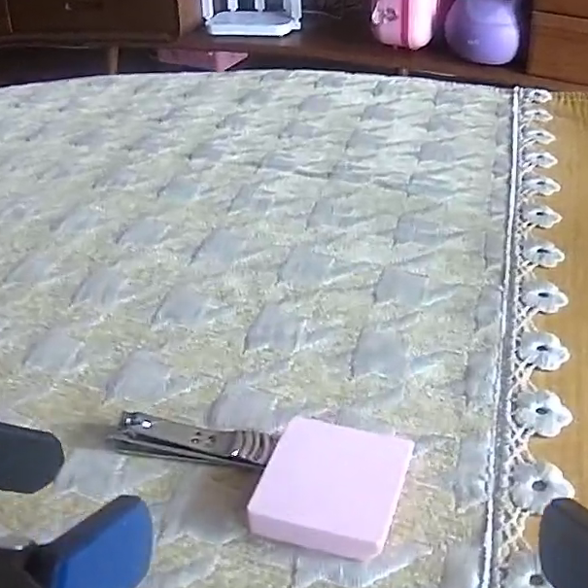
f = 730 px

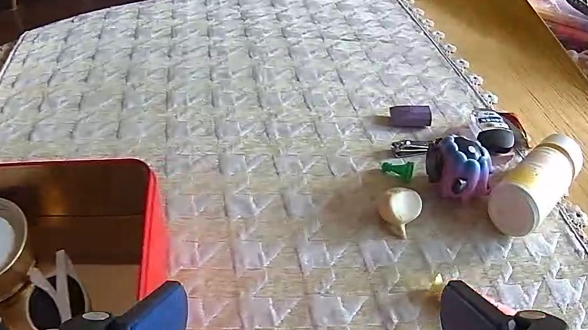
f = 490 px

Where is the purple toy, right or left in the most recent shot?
Right.
